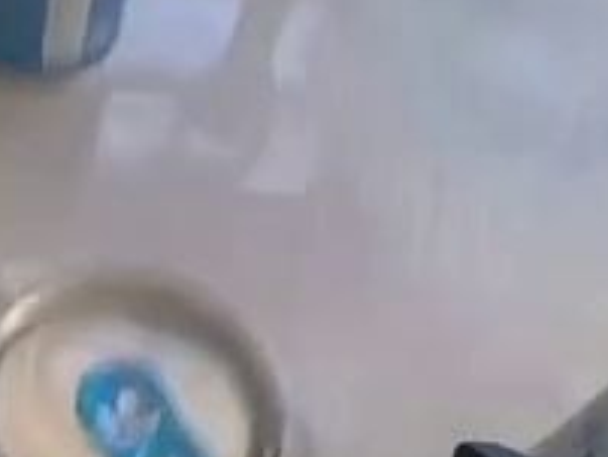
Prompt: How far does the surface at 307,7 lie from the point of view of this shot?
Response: Roughly 45.7 centimetres

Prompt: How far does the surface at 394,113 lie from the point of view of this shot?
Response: Roughly 43.1 centimetres

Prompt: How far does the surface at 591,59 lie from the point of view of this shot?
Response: Roughly 49.6 centimetres

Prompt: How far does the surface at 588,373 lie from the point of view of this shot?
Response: Roughly 37.4 centimetres

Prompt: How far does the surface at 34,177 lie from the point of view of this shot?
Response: Roughly 34.8 centimetres

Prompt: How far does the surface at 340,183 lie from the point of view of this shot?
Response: Roughly 39.5 centimetres

